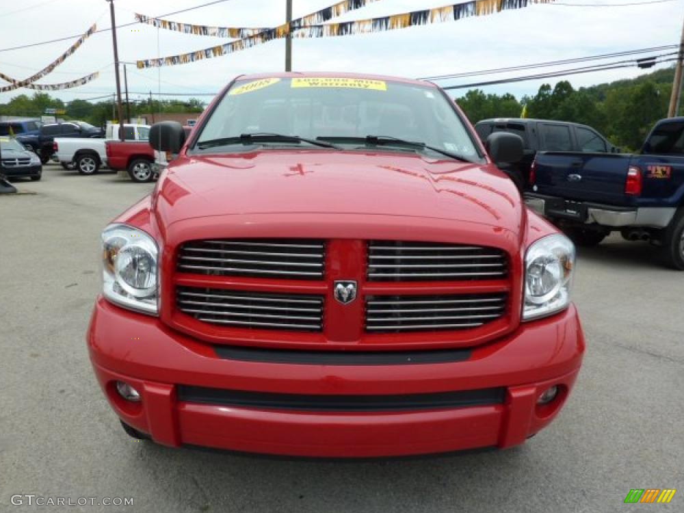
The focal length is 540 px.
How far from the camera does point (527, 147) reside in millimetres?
11200

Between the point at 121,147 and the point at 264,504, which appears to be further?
the point at 121,147

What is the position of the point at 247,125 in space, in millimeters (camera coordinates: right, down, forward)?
(-540, -752, 3137)

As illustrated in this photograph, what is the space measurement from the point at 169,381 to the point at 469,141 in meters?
2.21

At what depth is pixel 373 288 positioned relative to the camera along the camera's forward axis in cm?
184

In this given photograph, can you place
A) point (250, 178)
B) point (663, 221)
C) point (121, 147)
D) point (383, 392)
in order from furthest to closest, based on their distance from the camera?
point (121, 147) → point (663, 221) → point (250, 178) → point (383, 392)

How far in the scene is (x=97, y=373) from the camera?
6.60ft

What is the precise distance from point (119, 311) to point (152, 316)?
145 millimetres

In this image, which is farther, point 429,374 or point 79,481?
point 79,481

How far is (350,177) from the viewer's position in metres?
2.20

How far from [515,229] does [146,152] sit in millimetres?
17527

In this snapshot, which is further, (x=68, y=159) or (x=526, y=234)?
(x=68, y=159)

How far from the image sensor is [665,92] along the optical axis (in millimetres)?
69367

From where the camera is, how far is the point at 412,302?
1902 millimetres

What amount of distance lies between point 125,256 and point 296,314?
69 centimetres

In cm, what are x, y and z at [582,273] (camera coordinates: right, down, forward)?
(287, 21, 650)

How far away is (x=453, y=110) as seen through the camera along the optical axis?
3.47m

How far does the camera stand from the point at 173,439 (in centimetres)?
188

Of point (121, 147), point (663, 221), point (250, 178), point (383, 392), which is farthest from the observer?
point (121, 147)

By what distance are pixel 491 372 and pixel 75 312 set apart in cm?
385

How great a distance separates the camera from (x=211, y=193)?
207 cm

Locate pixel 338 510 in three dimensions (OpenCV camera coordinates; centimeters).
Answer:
(-1, 102, 218)

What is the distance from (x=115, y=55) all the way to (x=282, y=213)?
32217mm
